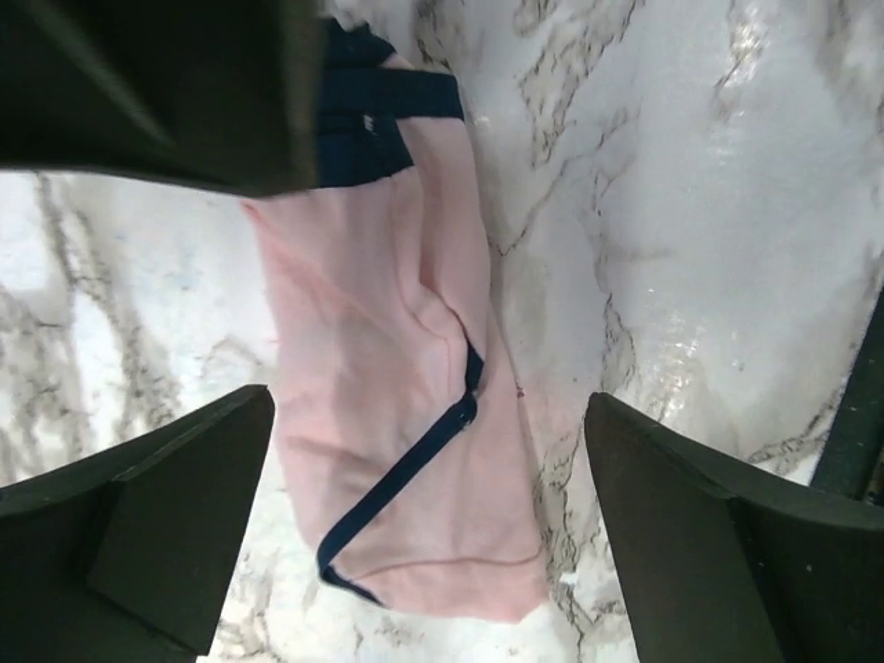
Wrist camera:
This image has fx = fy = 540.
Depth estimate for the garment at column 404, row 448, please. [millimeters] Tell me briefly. It's 201 millimetres away.
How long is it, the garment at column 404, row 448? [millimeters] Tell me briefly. Best guess, 202 millimetres.
